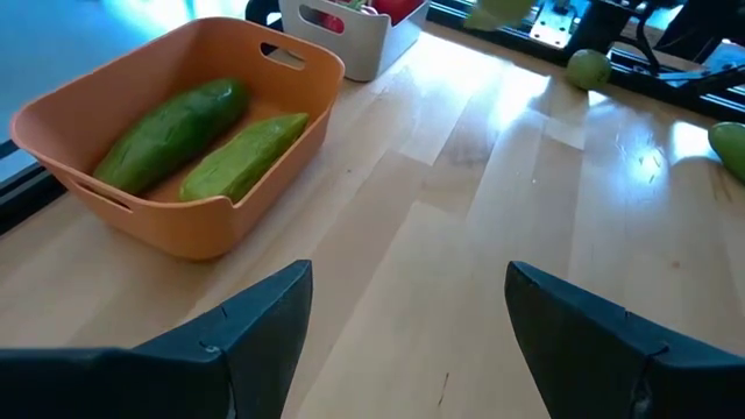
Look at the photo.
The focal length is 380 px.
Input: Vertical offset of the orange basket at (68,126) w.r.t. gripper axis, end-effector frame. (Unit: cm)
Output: up by 2.5
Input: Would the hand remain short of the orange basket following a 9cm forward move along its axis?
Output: yes
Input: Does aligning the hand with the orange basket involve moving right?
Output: no
